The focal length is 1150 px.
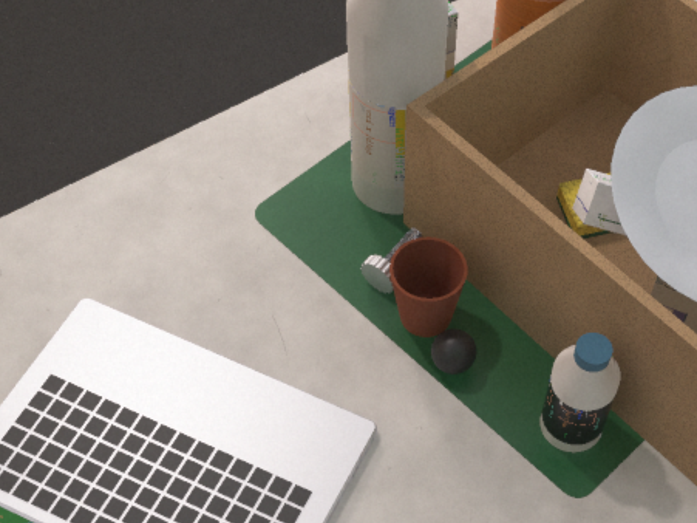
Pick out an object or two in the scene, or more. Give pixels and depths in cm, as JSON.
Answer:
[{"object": "bottle", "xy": [391, 61], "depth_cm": 99.3}, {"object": "bolt", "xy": [380, 265], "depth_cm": 108.3}, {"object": "cup", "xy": [427, 279], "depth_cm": 108.9}]

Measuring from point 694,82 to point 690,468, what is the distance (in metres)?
0.40

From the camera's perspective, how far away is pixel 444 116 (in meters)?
1.05

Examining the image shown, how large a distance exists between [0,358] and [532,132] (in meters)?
0.57

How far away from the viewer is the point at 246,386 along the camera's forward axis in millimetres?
1043

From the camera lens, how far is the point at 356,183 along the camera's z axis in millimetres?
1164

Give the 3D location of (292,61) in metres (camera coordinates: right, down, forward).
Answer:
(-0.099, -0.362, 2.134)

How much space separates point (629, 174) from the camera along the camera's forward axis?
97.3 cm

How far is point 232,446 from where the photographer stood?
1.01 meters

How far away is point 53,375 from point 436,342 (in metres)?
0.34

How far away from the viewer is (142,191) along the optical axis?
1189 mm

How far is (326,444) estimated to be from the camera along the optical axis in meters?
1.01

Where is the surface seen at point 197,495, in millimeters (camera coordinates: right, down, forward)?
(-128, 198, 981)

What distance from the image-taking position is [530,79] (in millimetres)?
1124
